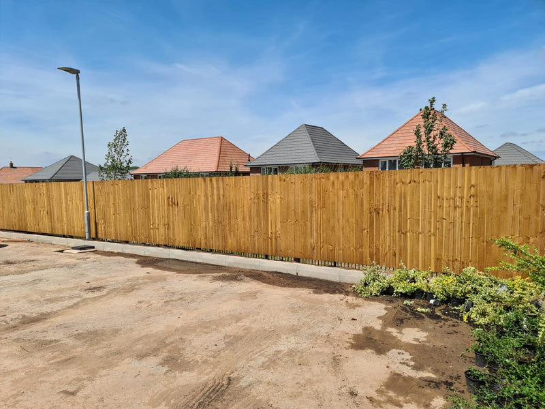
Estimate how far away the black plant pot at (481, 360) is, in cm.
427.7
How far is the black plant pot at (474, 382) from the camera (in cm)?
374.2
